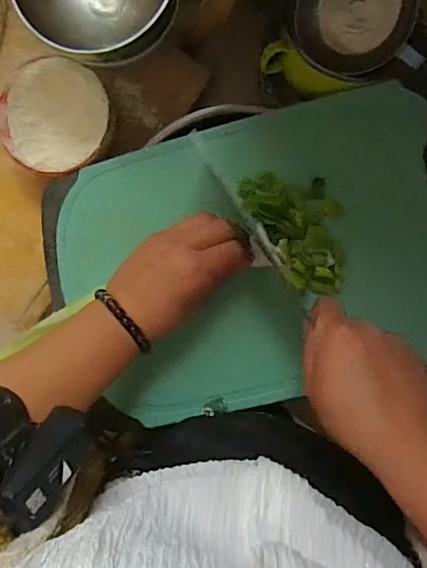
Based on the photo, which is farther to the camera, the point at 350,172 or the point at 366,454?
the point at 350,172

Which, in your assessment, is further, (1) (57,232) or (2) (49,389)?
(1) (57,232)

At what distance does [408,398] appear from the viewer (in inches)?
13.45

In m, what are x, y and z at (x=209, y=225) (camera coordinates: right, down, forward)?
(-0.004, -0.050, 0.405)

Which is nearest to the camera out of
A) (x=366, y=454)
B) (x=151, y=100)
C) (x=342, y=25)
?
(x=366, y=454)

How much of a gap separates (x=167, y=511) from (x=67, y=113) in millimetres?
402

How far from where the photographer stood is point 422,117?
459mm

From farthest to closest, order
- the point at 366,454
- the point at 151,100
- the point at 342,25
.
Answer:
the point at 151,100
the point at 342,25
the point at 366,454

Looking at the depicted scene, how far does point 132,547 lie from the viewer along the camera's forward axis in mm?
247

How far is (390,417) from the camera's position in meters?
0.339

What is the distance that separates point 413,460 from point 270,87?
1.204 feet

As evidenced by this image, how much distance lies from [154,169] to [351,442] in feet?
0.986

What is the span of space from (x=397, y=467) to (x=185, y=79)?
16.64 inches

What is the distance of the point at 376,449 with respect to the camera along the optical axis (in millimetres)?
340

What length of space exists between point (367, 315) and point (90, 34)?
1.236ft

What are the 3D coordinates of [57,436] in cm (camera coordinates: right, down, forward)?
(-9.7, 9.5, 30.3)

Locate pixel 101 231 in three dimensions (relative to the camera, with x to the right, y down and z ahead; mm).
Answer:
(-112, -54, 480)

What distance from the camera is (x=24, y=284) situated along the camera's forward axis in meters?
0.562

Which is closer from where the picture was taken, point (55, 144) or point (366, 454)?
point (366, 454)

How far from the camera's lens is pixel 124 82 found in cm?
51.7

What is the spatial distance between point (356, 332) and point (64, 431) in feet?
0.699

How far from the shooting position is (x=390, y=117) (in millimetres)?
468

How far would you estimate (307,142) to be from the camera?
1.584 ft
